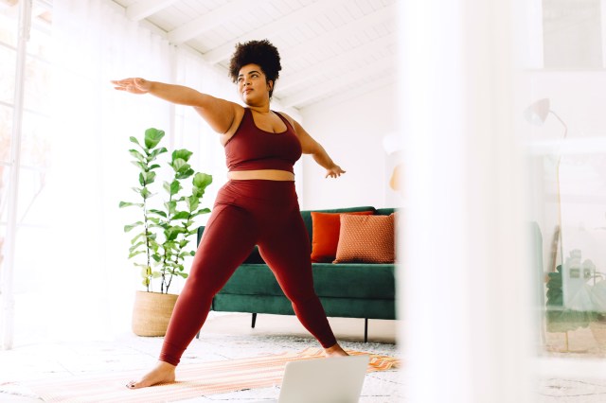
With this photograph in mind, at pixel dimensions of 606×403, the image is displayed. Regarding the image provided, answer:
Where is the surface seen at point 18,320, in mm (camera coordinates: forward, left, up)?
(4613, 2538, -1060)

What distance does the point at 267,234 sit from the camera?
77.9 inches

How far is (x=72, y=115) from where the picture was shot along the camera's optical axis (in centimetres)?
332

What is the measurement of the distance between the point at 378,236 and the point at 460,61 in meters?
2.96

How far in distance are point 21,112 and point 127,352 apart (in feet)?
4.99

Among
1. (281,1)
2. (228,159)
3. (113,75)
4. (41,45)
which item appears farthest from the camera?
(41,45)

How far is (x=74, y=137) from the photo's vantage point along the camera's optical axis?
3.30m

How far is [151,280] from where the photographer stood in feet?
14.0

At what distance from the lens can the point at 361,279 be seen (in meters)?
2.81

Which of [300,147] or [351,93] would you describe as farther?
[351,93]

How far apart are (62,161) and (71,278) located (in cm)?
74

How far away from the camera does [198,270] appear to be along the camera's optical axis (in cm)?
181

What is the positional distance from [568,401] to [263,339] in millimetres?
2905

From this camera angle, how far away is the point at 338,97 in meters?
7.29

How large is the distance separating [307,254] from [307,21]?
11.9 ft

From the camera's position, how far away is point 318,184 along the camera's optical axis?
7.22m

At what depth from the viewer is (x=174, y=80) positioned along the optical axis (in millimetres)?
4629

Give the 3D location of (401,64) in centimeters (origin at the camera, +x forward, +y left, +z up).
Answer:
(43, -8, 11)

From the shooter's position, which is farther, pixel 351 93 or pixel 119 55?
pixel 351 93

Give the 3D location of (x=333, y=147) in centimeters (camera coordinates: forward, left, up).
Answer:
(729, -43, 77)

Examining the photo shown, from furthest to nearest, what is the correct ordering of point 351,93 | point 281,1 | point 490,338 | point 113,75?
1. point 351,93
2. point 281,1
3. point 113,75
4. point 490,338

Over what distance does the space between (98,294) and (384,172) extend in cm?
438

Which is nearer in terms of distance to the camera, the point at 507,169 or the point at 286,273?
the point at 507,169
